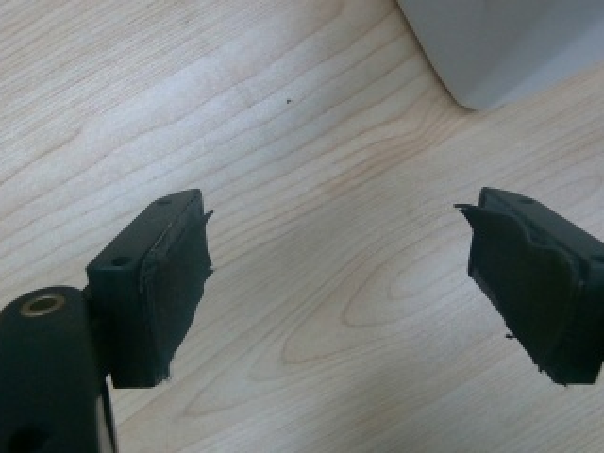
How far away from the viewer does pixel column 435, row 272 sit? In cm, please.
17.4
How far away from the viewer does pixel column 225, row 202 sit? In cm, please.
17.8
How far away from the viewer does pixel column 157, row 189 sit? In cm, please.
17.9
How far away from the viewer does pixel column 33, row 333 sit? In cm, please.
6.6
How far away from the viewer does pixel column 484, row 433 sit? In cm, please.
17.0
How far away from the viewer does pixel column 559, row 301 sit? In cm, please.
7.5
